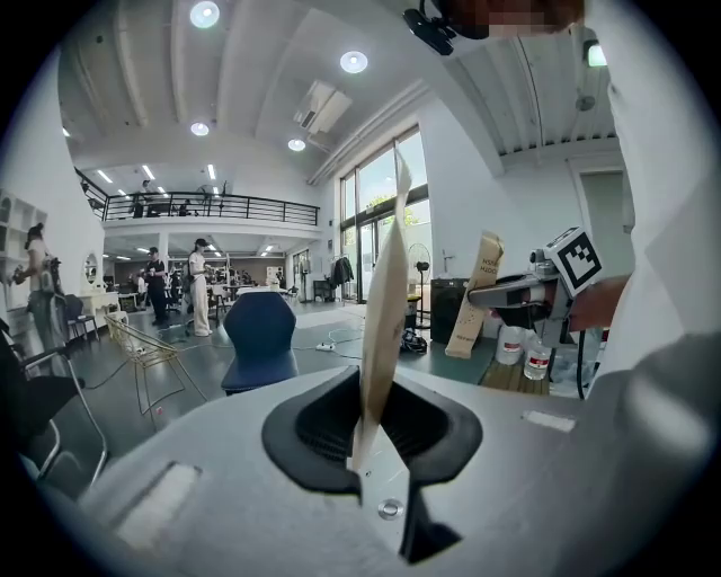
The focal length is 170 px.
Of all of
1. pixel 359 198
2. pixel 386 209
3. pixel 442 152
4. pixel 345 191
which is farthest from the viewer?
pixel 345 191

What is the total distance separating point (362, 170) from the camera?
15.631 feet

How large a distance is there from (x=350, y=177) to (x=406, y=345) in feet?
18.121

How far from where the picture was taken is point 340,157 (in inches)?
182.30

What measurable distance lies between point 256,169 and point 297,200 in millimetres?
1871

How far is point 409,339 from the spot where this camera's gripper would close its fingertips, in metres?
1.998

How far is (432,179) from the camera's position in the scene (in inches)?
109.44

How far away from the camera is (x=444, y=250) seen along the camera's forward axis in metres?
2.761

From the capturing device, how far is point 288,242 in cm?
655.2

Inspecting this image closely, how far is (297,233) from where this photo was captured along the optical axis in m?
5.691

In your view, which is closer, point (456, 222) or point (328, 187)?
point (456, 222)

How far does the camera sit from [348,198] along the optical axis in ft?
17.670

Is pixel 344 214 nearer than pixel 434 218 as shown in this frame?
No

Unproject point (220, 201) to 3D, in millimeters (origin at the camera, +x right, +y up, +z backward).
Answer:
(-4600, 2650, -4215)

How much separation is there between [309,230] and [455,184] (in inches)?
196.45

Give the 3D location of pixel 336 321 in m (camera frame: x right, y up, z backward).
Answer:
(-0.508, -0.753, -3.213)

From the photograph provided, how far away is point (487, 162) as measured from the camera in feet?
5.385

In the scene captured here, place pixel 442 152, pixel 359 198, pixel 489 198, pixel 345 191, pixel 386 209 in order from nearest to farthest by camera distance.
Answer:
pixel 489 198 < pixel 442 152 < pixel 386 209 < pixel 359 198 < pixel 345 191

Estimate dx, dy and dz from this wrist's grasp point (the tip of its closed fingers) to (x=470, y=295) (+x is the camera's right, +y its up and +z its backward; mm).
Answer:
(159, 33, -127)

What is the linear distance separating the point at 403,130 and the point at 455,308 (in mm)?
4350

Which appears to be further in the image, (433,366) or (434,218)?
(434,218)

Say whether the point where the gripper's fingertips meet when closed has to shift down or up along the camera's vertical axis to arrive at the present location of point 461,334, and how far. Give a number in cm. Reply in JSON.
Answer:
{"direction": "down", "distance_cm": 3.1}

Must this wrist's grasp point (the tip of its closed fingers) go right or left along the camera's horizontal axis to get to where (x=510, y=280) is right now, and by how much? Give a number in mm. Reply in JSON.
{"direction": "right", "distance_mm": 227}

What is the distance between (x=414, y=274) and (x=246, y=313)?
3137 mm

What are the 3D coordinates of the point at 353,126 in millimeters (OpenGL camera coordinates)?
(-278, 4644, -3975)

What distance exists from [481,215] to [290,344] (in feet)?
9.710

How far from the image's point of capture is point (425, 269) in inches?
111.18
